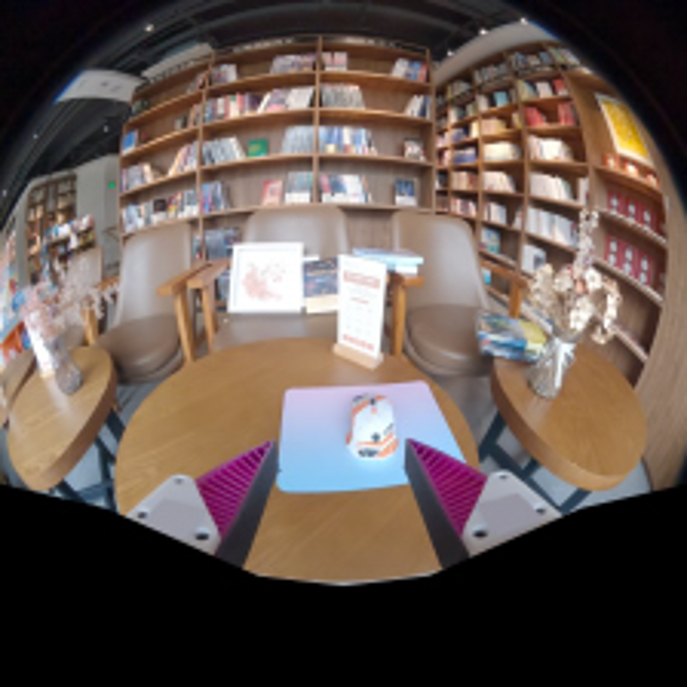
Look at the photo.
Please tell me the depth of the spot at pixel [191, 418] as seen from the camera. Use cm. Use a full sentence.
Seen from the camera, the spot at pixel [191, 418] lies at a depth of 39.2 cm.
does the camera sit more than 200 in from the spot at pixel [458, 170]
no
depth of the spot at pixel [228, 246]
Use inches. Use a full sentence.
Relative to the camera, the spot at pixel [228, 246] sits at a depth of 68.1 in.
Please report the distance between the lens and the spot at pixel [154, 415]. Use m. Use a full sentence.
The distance between the lens and the spot at pixel [154, 415] is 0.382 m.
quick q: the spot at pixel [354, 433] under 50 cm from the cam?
yes
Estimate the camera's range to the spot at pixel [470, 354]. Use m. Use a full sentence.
The camera is separated from the spot at pixel [470, 354] by 0.764 m.
